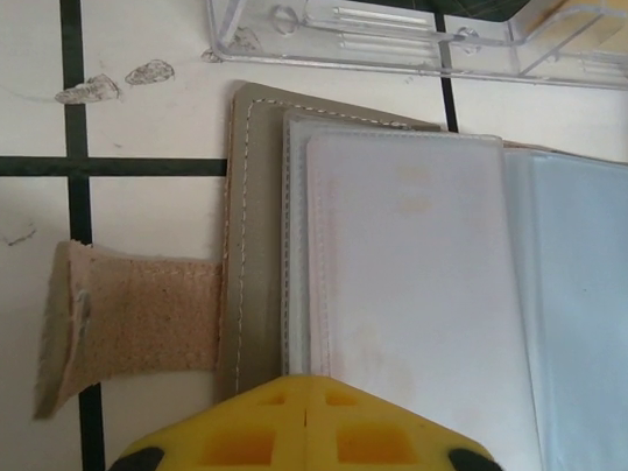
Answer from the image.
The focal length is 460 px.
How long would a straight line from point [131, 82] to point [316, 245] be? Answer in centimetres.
5.2 centimeters
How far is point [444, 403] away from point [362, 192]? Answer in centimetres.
5.3 centimeters
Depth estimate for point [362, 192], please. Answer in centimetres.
10.7 centimeters
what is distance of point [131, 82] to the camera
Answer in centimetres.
9.5 centimeters
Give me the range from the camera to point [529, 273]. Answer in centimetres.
12.8 centimeters
